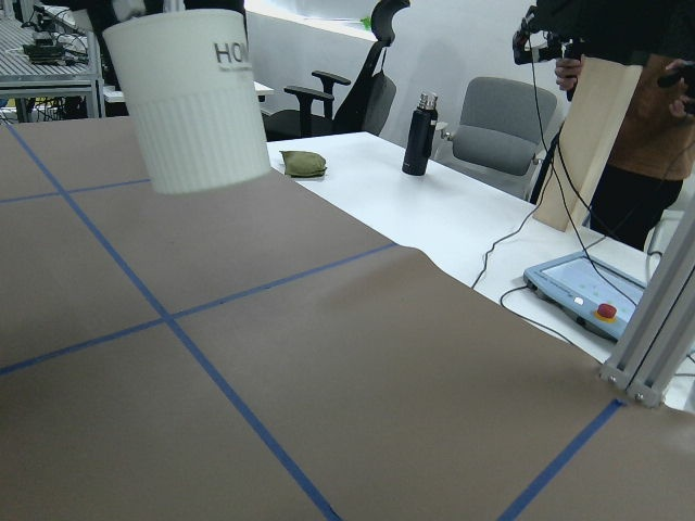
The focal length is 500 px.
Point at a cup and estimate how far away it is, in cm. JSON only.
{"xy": [181, 64], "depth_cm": 31.4}
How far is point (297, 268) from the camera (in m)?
0.74
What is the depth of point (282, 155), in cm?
136.7
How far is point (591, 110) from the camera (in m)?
1.14
